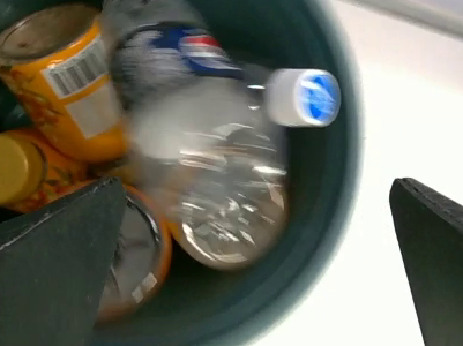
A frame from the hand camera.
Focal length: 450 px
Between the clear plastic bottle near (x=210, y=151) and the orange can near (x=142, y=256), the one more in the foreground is the orange can.
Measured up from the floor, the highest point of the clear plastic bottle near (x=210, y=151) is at 10.1 inches.
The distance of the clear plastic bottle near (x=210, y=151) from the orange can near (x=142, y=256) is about 2.5 inches.
